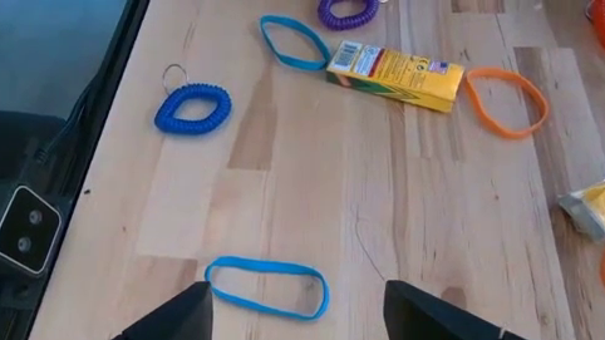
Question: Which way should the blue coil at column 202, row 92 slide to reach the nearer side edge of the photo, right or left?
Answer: left

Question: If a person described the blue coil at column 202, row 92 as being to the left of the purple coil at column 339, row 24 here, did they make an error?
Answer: no

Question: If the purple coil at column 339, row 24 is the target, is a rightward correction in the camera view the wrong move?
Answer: no

